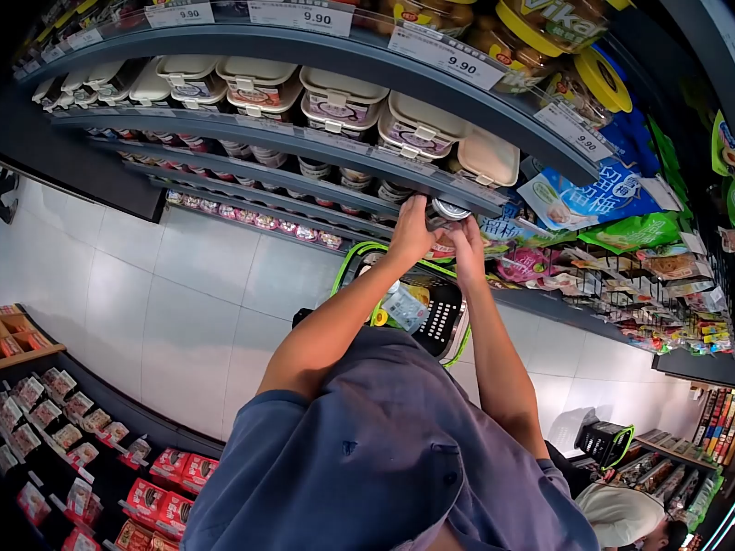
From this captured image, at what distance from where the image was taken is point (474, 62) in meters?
0.177

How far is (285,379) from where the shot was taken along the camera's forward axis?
0.303m

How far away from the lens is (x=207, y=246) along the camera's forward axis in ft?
4.326

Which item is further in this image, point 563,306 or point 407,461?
point 563,306

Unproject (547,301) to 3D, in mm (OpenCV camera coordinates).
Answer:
(1077, 157, 1451)

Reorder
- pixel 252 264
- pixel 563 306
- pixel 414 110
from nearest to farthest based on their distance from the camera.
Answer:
1. pixel 414 110
2. pixel 252 264
3. pixel 563 306

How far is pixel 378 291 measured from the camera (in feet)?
1.415

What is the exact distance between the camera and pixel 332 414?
25.6 centimetres

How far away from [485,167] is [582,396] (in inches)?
95.63

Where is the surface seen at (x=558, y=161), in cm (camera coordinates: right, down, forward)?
(20.7, -12.7, 23.9)

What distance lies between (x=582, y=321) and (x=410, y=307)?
1.350 meters

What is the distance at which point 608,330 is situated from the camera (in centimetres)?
166.2

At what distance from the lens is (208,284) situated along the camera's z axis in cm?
128.0

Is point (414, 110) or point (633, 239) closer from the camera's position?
point (414, 110)

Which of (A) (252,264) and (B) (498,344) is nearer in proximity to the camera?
(B) (498,344)

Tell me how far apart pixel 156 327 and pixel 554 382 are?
2574 mm

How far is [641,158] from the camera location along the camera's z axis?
0.776 ft

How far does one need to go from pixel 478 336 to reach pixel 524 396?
12.9 centimetres

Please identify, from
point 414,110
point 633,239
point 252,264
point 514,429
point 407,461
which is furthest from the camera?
point 252,264

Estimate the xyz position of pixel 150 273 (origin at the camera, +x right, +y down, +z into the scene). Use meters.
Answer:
(-1.182, -0.009, 1.202)

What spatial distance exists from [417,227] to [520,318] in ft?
4.653

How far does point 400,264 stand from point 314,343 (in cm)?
19.4

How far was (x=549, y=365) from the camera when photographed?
1.594m
